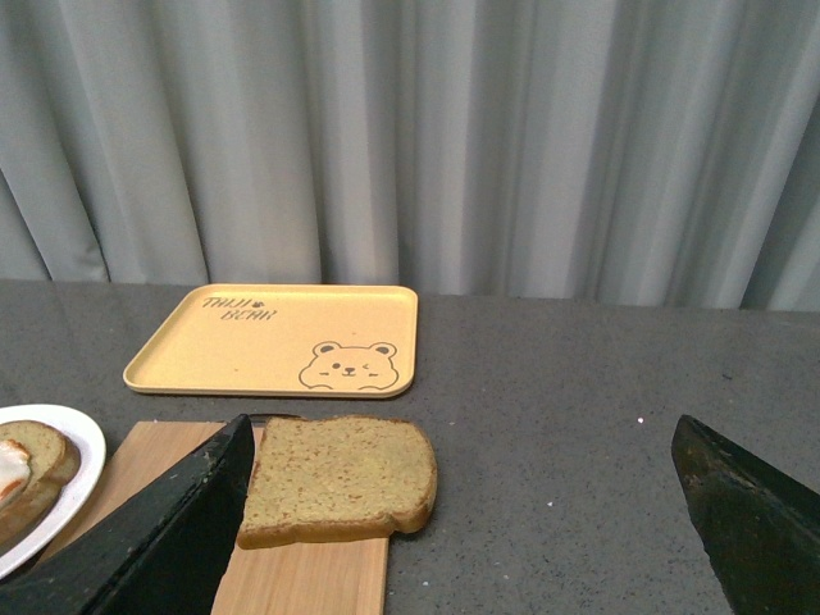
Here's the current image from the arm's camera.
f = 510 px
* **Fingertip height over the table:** 264 millimeters
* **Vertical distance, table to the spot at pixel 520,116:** 233 millimeters
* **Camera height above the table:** 333 millimeters
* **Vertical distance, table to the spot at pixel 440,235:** 85 millimeters
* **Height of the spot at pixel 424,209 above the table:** 118 millimeters
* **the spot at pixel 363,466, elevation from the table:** 31 millimeters
